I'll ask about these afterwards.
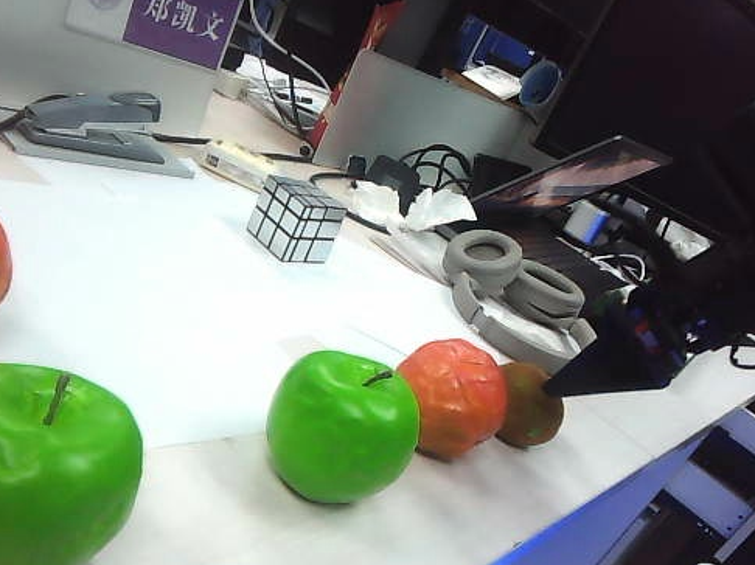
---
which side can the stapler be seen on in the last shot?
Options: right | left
left
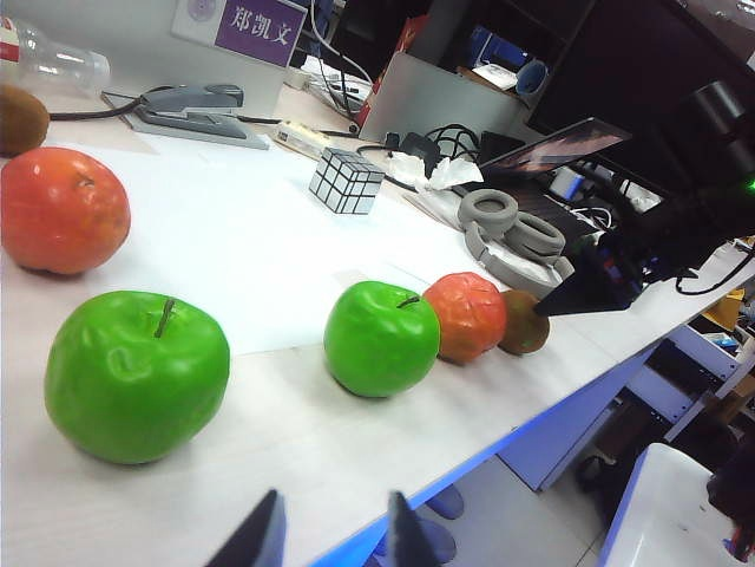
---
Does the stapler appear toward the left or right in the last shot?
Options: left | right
left
